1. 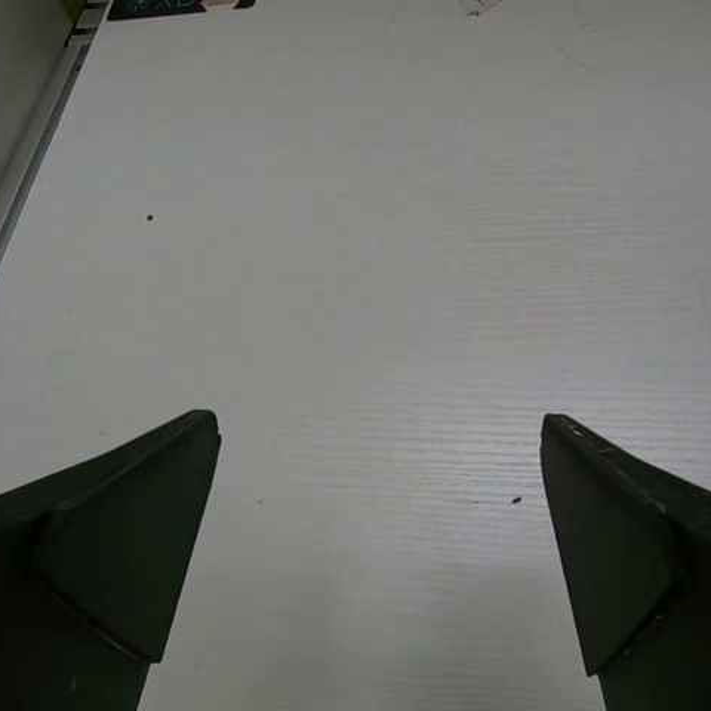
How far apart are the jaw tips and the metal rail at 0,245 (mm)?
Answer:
About 303 mm.
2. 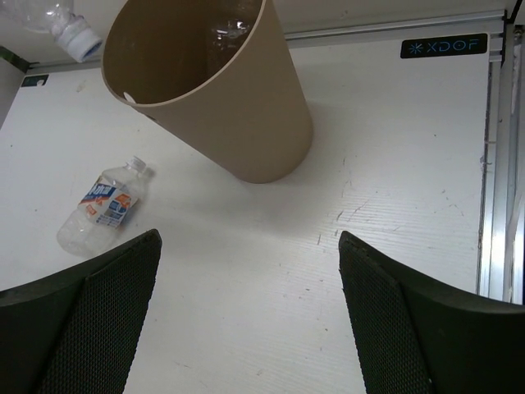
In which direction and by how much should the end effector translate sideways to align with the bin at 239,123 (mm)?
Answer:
I'd say 20 mm left.
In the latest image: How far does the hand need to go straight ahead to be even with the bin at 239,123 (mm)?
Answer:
194 mm along the approach axis.
